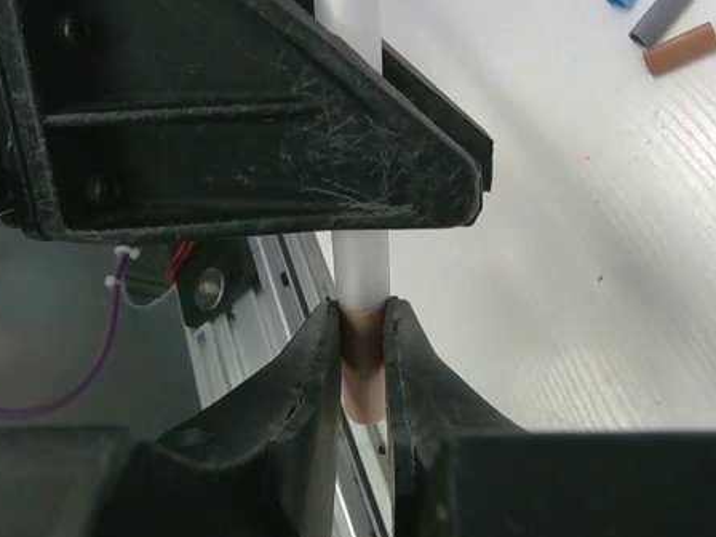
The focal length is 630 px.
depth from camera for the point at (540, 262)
About 29.7 cm

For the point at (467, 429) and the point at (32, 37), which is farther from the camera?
The point at (32, 37)

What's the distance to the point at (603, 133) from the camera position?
About 28.9 cm

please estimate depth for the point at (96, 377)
About 52.8 cm

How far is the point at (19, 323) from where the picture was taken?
About 63.7 cm

